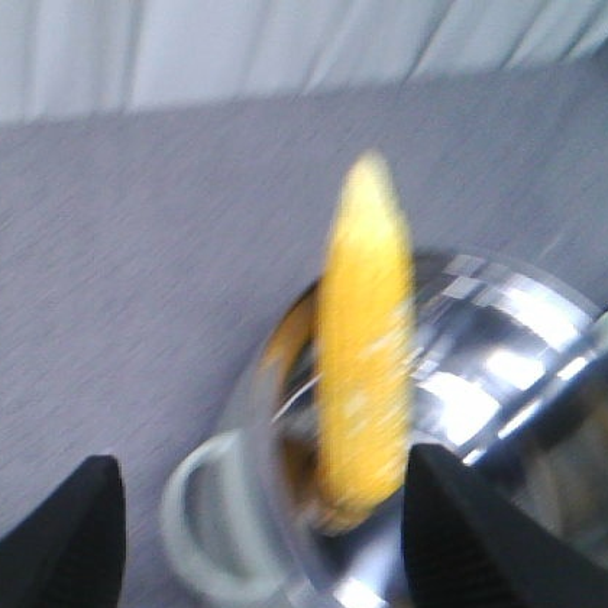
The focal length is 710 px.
| the standing cob near 364,377 horizontal side vs hand | right |
| the standing cob near 364,377 distance along gripper axis (inches) | 8.8 |
